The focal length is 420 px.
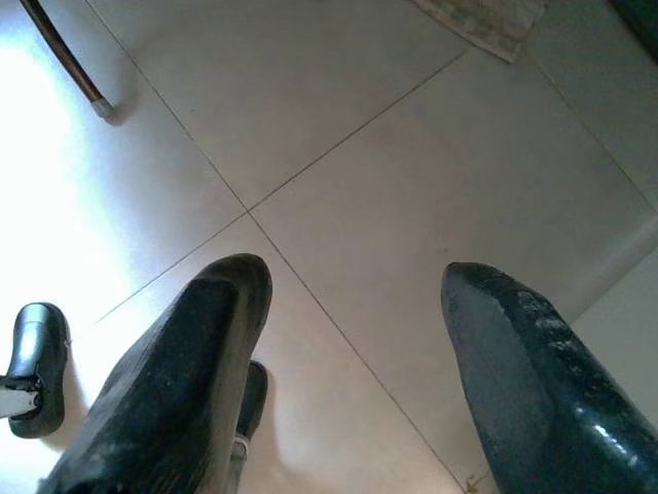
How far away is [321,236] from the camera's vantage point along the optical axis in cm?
67.7

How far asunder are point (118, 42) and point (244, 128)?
24.7 cm

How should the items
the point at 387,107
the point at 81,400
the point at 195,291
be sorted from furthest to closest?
1. the point at 387,107
2. the point at 81,400
3. the point at 195,291

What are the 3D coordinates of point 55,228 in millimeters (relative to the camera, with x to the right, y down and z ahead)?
(-427, -19, 646)

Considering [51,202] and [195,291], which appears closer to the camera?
[195,291]

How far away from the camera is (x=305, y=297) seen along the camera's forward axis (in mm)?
667

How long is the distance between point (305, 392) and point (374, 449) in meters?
0.139

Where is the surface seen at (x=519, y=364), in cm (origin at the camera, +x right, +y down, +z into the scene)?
(3.0, 1.9, 6.5)

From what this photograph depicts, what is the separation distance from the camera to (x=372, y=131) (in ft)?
2.325

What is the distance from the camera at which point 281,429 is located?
642mm

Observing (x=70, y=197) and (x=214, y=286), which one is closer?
(x=214, y=286)

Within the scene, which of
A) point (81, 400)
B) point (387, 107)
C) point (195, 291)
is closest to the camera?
point (195, 291)

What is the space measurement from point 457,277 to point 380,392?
615 millimetres

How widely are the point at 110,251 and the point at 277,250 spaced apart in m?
0.259

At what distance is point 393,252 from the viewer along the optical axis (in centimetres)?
68.3

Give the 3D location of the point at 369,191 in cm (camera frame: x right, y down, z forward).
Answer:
(6.7, -8.2, 69.2)

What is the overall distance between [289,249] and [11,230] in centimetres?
42.9

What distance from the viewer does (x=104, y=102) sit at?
2.168ft

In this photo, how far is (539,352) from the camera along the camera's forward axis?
6.2 centimetres

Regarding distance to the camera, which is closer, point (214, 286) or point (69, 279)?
point (214, 286)

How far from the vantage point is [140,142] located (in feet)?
2.191

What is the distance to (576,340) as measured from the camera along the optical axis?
64 millimetres

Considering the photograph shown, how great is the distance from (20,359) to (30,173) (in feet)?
0.930
